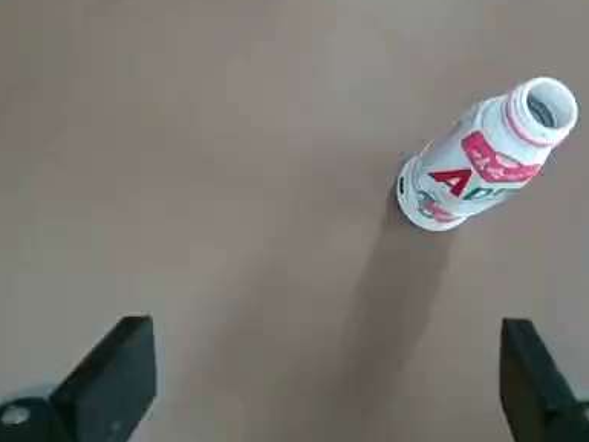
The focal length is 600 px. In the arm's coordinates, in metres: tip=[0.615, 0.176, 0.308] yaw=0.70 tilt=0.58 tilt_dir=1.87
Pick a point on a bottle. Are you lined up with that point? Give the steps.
Bottle: at (485, 159)
Spot straight below the gripper: (257, 365)
Offset right in the picture ~ 0.124 m
Offset up in the picture ~ 0.118 m
Picture right, in the arm's axes = (cos(yaw), sin(yaw)) = (cos(0.70), sin(0.70)) = (0.765, 0.644)
Picture up, in the arm's axes = (-sin(yaw), cos(yaw)) = (-0.644, 0.765)
Move = offset right * picture right + offset up * picture up = 0.124 * (0.765, 0.644) + 0.118 * (-0.644, 0.765) = (0.019, 0.170) m
Target = tip + move = (0.615, 0.176) + (0.019, 0.170) = (0.634, 0.346) m
Length of the move = sqrt(0.019**2 + 0.170**2) = 0.171 m
Lined up (within 0.02 m)? 0.171 >= 0.02, so no
